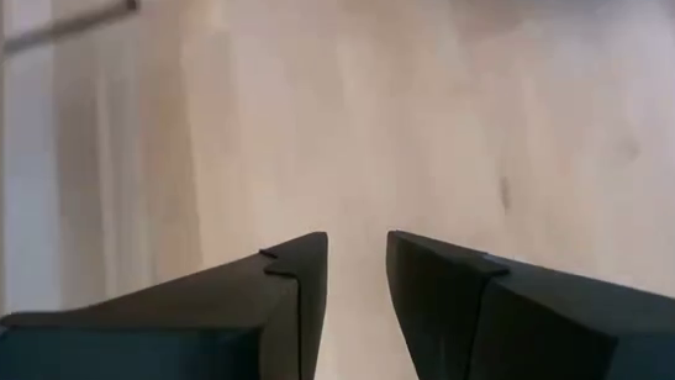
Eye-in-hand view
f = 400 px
Measured from the camera, the point at (375, 78) is 30.9 cm away.
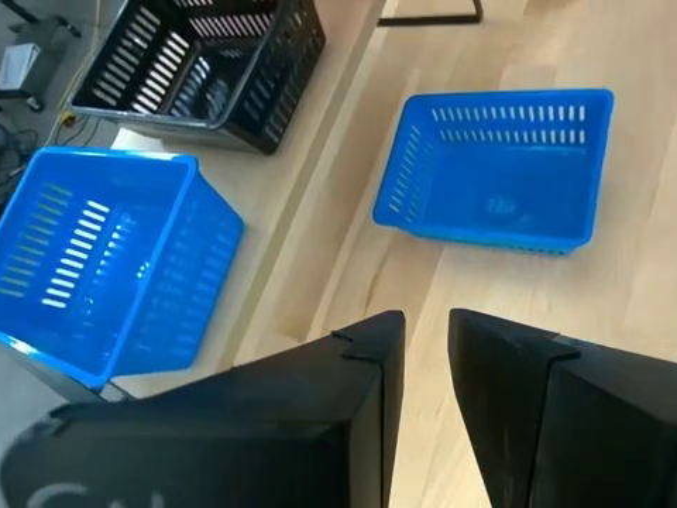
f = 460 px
Measured from the camera, the point at (408, 237) is 38.7 cm away.
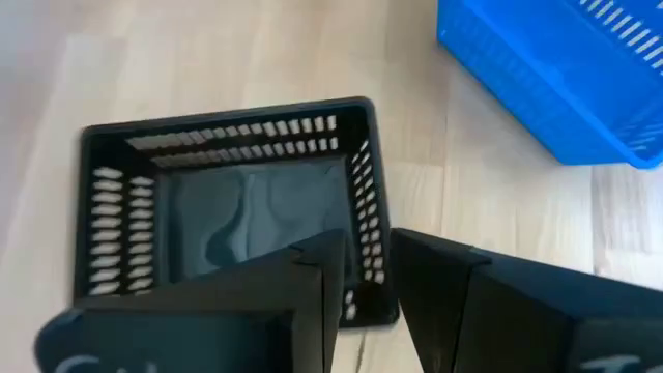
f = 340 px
Measured from the camera, the point at (115, 248) is 18.0 cm away.
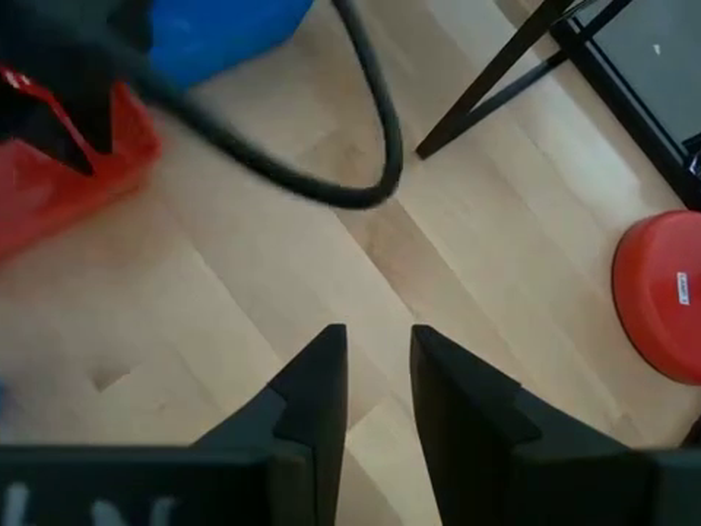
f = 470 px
Measured from the camera, the point at (303, 79) is 36.8 cm away.
